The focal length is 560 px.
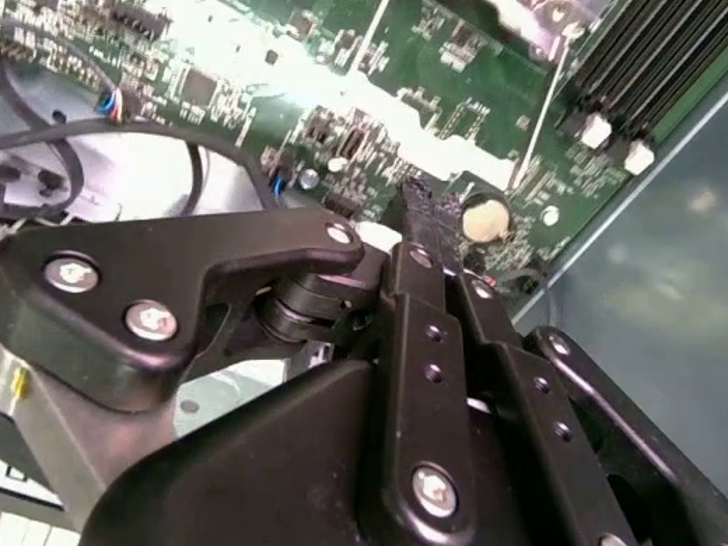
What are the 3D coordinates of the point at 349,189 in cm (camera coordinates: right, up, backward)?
(-0.6, 3.4, -22.7)

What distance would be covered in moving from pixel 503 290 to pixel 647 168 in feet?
0.26

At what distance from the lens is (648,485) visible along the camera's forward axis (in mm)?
94

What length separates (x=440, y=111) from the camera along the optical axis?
0.21 meters

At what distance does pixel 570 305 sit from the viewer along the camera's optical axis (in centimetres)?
22.4

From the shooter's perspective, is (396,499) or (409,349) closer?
(396,499)

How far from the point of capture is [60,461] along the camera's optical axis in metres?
0.07

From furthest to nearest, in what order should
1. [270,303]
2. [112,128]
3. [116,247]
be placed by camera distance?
[112,128]
[270,303]
[116,247]

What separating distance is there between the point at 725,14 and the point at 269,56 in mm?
156

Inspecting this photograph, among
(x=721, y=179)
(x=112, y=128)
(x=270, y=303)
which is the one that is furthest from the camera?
(x=112, y=128)

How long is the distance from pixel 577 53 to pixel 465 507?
176 millimetres

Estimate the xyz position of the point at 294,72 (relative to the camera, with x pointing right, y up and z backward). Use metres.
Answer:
(-0.025, 0.073, -0.200)

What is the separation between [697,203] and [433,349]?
5.67 inches

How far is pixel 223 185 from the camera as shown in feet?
0.80

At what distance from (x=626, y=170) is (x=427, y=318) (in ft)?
0.53

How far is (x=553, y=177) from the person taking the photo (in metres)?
0.22

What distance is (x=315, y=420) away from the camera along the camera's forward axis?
0.07m

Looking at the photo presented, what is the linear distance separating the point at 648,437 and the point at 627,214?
13.7 centimetres

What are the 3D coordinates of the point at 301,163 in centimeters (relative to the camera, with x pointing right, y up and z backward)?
(-2.5, 4.4, -22.1)

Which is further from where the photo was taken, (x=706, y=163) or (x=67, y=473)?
(x=706, y=163)

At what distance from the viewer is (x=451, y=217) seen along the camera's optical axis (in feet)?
0.52

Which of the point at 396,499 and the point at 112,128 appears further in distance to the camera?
the point at 112,128

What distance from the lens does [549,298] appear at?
235mm
